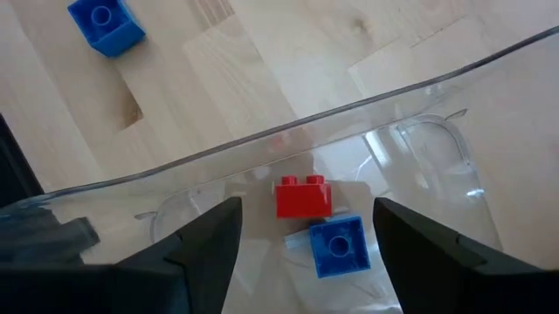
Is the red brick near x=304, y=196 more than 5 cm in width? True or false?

False

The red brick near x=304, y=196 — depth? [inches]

That's 6.6 in.

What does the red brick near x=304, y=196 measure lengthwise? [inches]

About 1.3 in.

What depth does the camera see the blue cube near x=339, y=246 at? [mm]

Somewhere near 173 mm.

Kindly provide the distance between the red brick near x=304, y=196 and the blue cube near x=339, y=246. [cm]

roughly 3.9 cm

